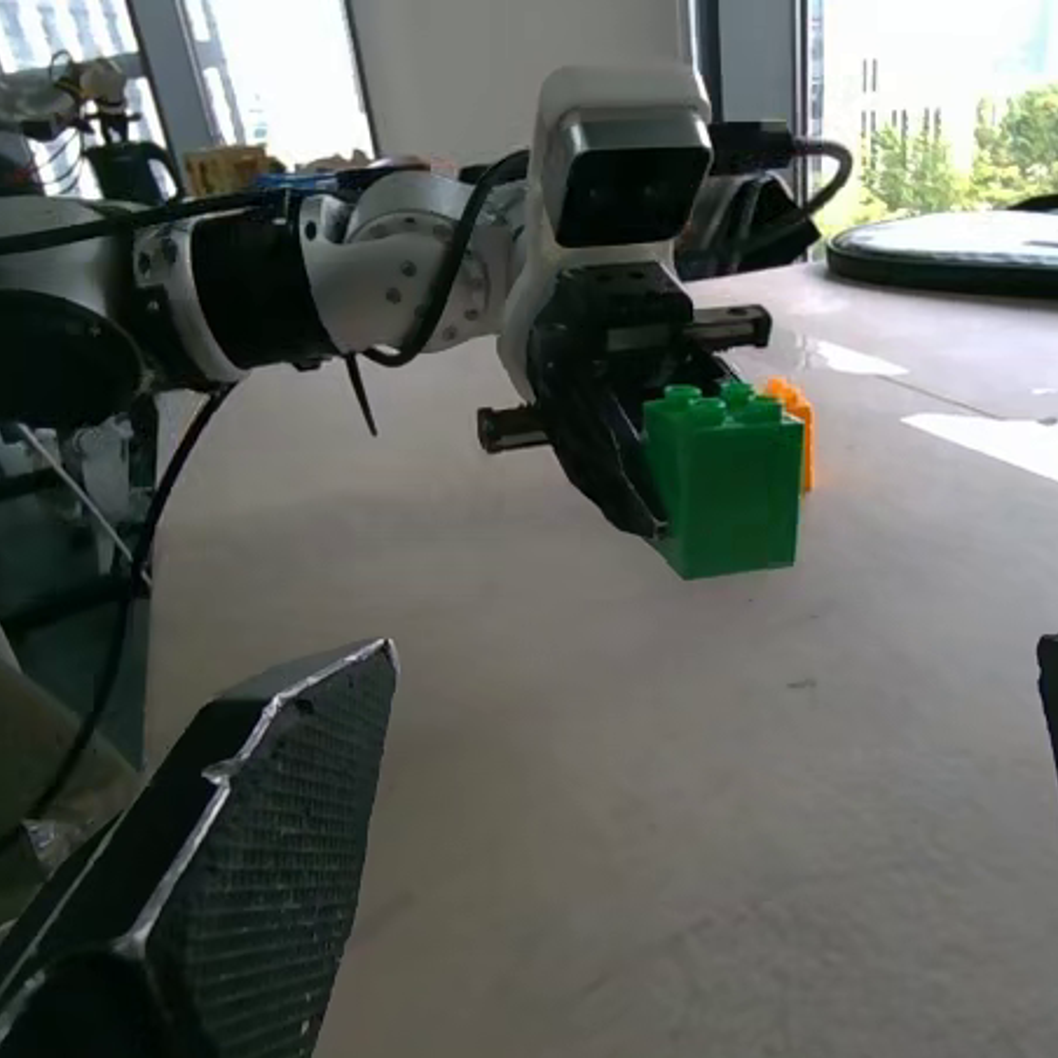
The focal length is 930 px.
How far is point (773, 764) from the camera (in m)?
0.24
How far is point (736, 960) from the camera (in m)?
0.19
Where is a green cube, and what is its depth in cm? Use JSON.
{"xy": [726, 455], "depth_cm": 22.5}
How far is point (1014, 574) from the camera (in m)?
0.31
